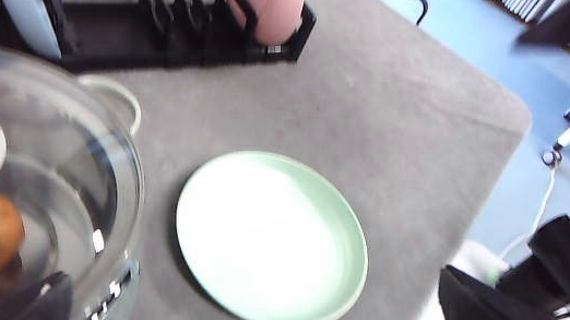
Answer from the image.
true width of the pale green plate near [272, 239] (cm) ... 20
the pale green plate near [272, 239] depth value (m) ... 0.52
